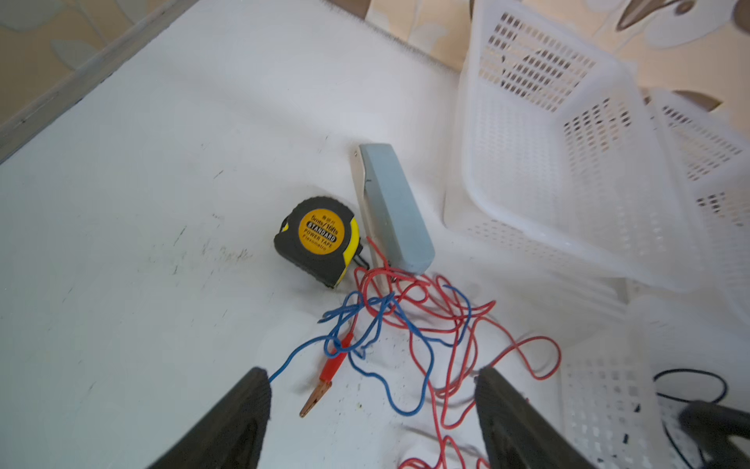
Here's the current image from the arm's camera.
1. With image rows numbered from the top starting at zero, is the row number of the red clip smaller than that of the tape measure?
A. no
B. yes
A
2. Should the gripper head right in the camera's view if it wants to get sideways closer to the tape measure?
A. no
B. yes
A
